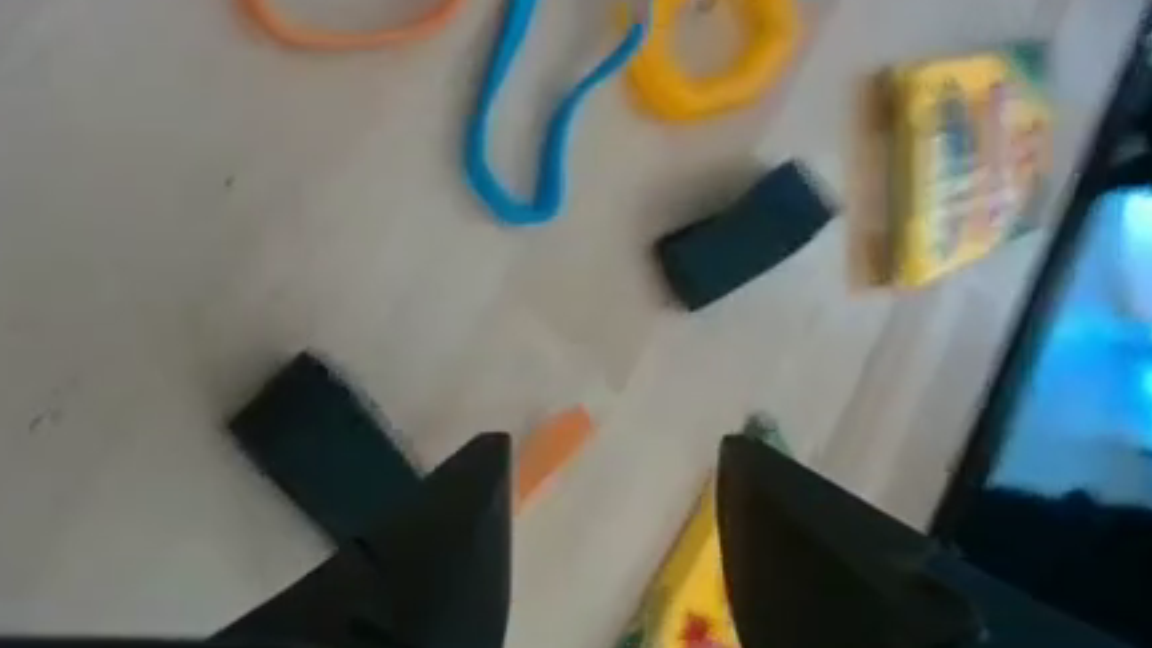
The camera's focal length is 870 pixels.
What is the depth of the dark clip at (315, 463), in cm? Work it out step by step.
Physical size ≈ 2.0 cm
Edges: (286, 493), (369, 410)
Apparent size = √((369 − 286)² + (493 − 410)²) = 117 px
Distance from the camera = focal length × physical size ÷ apparent size = 870 × 2.0 ÷ 117 = 14.9 cm
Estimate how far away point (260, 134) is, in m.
0.147
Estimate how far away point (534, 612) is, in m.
0.205
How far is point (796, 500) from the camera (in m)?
0.086
